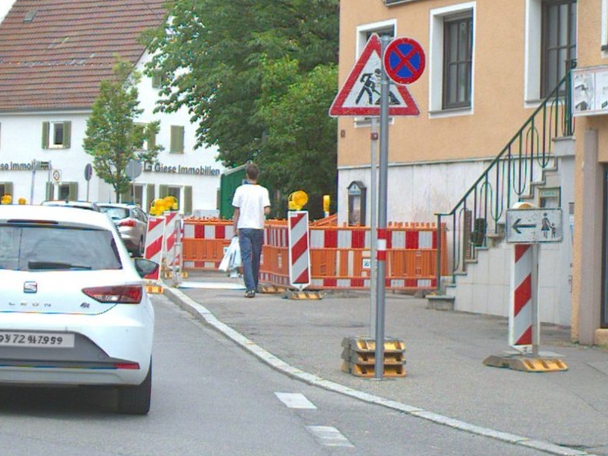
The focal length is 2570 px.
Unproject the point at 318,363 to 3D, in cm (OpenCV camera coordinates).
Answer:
(13, 131, 2507)

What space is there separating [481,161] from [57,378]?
21249 millimetres

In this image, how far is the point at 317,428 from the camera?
18.3 meters

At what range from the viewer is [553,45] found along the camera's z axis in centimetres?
3564

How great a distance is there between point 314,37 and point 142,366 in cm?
3641

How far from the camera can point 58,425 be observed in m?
17.3

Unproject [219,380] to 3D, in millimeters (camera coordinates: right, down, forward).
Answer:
(-733, 1314, 22265)

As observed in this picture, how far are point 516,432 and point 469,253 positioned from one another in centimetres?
1908

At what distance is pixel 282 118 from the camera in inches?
1995

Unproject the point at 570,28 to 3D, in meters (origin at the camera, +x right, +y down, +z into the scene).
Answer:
(3.68, -2.72, 35.59)

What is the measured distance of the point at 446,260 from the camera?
122ft

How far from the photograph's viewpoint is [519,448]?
17.5 metres

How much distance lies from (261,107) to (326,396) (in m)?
30.6

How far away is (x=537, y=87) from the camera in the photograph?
36.0m

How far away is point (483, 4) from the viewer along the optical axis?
124 feet

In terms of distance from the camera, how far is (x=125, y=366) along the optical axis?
55.4ft

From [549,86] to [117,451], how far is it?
812 inches
